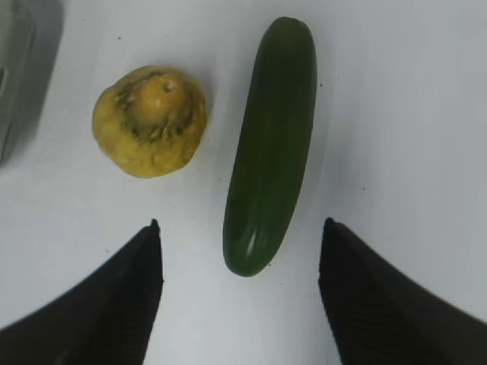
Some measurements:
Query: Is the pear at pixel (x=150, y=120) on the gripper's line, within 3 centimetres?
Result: no
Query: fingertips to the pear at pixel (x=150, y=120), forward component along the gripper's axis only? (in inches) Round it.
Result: 4 inches
